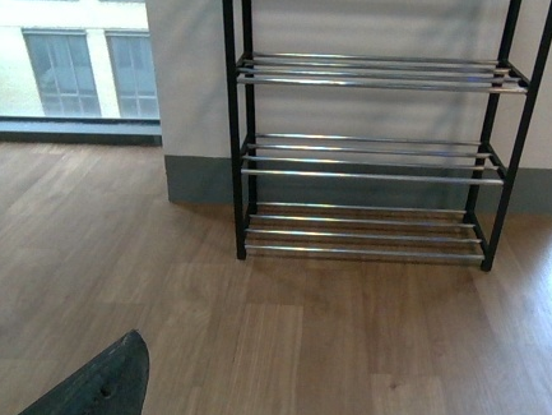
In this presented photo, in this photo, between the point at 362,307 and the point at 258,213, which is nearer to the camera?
the point at 362,307

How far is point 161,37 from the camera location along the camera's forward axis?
106.3 centimetres

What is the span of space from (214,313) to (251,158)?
336 millimetres

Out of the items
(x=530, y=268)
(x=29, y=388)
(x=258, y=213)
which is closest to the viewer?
(x=29, y=388)

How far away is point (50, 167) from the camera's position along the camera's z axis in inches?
56.33

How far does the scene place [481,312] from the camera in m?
0.833

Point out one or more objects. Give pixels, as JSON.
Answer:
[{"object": "wall", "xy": [381, 18]}, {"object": "windows", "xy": [59, 67]}, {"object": "shoe rack", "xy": [375, 74]}]

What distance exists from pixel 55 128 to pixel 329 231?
0.992 m

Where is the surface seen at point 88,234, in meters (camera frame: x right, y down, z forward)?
(-0.401, 0.059, 1.112)

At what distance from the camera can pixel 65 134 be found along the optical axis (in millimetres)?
1580

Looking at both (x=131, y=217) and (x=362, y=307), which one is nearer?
(x=362, y=307)

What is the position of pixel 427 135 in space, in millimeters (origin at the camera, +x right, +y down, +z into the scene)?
(338, -158, 1126)

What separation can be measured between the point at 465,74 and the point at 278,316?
1.901ft

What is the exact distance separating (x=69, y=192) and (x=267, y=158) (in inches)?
21.43

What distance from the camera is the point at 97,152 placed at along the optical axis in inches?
59.80

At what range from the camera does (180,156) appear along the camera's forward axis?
3.914 ft

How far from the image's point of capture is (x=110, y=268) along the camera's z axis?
99.4 cm

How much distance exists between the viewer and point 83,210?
3.983 ft
